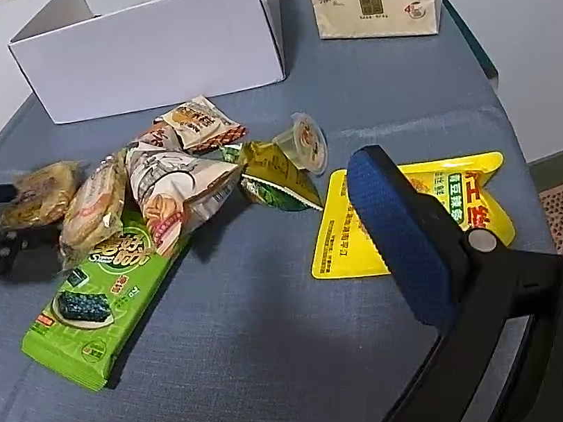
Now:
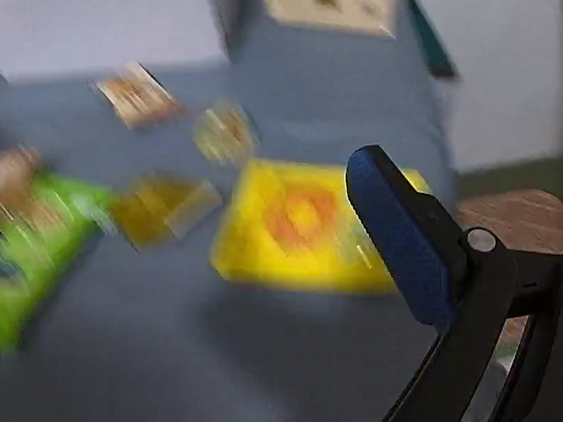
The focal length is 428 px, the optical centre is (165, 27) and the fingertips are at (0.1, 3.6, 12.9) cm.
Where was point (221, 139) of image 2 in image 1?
[300, 151]
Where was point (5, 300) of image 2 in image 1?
[90, 338]
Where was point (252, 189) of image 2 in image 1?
[339, 196]
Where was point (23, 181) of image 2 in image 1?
[100, 217]
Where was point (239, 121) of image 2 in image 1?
[313, 133]
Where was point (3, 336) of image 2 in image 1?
[90, 375]
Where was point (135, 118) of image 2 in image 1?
[202, 144]
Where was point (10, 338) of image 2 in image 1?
[96, 376]
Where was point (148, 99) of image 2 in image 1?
[213, 125]
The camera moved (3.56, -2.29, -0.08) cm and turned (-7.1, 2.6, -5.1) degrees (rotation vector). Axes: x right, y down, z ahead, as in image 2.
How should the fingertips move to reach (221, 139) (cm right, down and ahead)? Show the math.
Same point in image 1: (300, 151)
Lens distortion: too large to triangulate
Estimated depth ≈ 30.6 cm
Right of the camera ≈ 4.2 cm
Down from the camera ≈ 8.2 cm
Offset = (right, down, depth) − fingertips = (4.2, 8.2, 30.6) − (0.1, 3.6, 12.9) = (4.1, 4.6, 17.7) cm
Between the fingers? no
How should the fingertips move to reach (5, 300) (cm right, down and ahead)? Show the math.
Same point in image 1: (90, 338)
Lens distortion: too large to triangulate
Estimated depth ≈ 23.5 cm
Right of the camera ≈ -10.9 cm
Down from the camera ≈ 18.7 cm
Offset = (right, down, depth) − fingertips = (-10.9, 18.7, 23.5) − (0.1, 3.6, 12.9) = (-11.0, 15.1, 10.6) cm
Between the fingers? no
